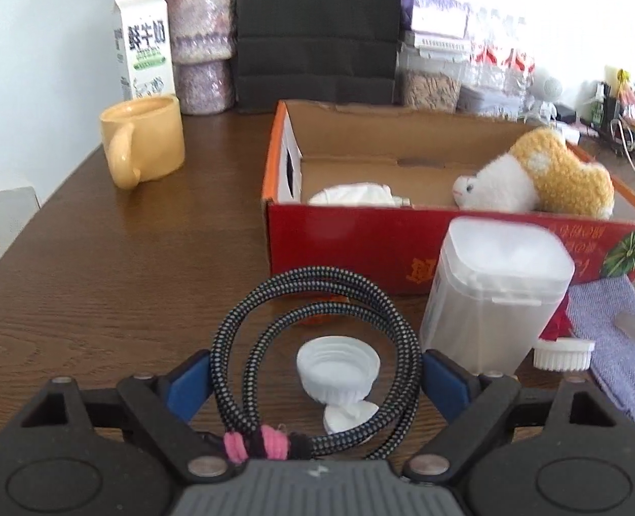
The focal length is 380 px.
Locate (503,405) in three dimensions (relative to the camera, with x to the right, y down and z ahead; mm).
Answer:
(44, 35, 78)

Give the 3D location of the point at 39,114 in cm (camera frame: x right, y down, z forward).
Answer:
(-61.3, -31.8, 62.4)

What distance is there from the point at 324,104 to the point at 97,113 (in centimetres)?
55.0

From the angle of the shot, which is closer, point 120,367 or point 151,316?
point 120,367

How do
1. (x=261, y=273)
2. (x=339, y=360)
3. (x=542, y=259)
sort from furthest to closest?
(x=261, y=273)
(x=339, y=360)
(x=542, y=259)

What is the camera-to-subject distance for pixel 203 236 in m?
0.30

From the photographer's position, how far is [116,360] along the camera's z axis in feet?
0.66

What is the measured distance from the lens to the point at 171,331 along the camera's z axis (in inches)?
8.79

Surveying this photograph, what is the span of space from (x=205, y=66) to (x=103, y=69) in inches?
10.18

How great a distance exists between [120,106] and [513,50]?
69.4cm

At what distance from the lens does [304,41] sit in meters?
0.53

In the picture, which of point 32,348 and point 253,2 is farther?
point 253,2

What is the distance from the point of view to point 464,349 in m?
0.18

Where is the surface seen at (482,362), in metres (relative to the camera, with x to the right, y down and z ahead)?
(0.088, 0.055, 0.183)

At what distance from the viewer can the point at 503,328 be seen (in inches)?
6.46

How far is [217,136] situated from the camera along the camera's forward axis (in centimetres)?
49.6

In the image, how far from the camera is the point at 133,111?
39.7 centimetres

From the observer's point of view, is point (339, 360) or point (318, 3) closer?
point (339, 360)

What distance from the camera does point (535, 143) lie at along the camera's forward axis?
258 mm

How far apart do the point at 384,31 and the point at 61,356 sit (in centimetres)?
59.0

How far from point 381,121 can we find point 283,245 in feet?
0.81

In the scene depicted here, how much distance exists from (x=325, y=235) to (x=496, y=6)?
0.70 metres

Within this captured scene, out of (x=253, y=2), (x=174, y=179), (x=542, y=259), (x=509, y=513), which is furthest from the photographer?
(x=253, y=2)
